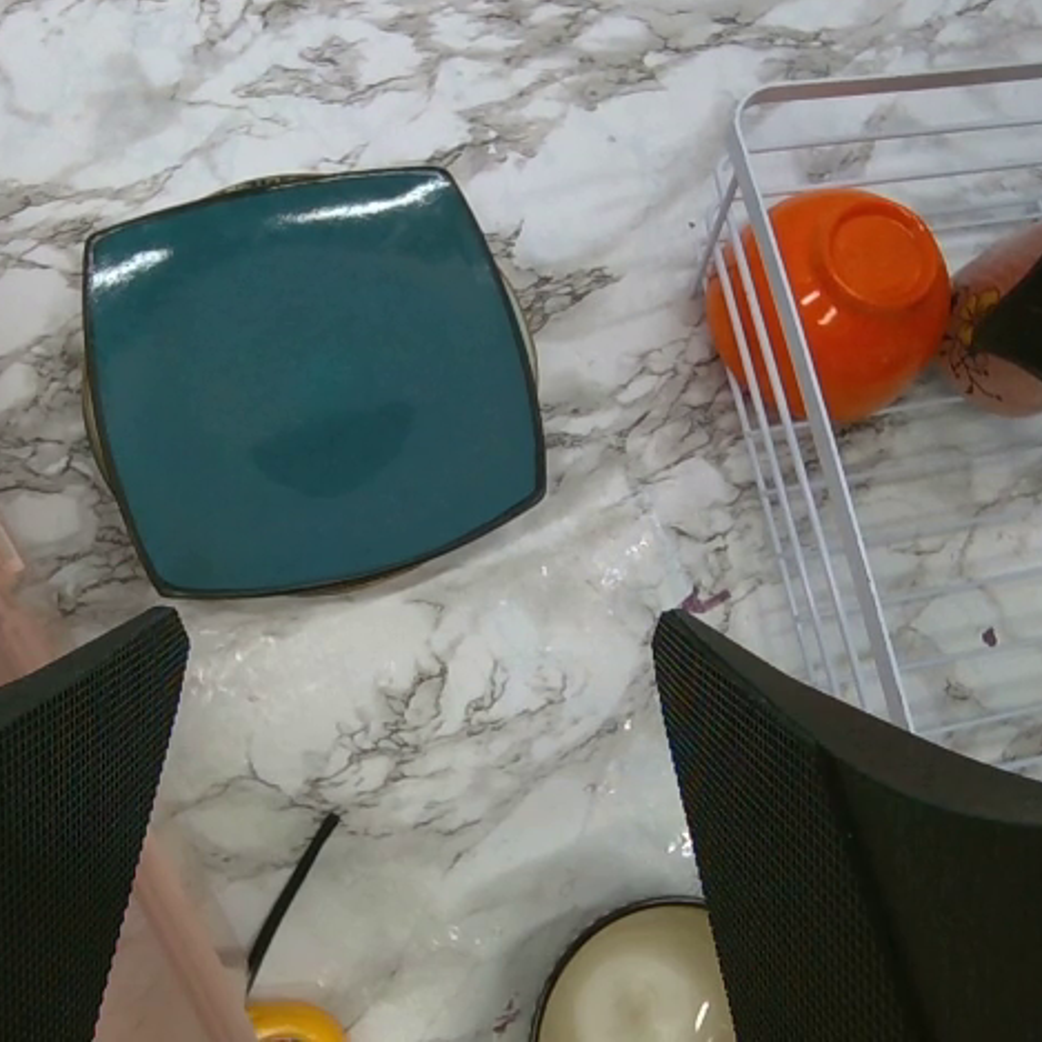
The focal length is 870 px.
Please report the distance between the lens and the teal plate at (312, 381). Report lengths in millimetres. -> 382 mm
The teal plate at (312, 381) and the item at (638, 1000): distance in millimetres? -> 303 mm
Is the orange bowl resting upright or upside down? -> The orange bowl is upside down.
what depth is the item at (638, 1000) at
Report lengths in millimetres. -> 371 mm
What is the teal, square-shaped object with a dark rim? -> A square plate
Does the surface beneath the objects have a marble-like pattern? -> Yes, the surface has a marble-like pattern.
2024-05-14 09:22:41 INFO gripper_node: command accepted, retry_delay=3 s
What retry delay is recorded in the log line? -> The recorded retry delay is 3 s.
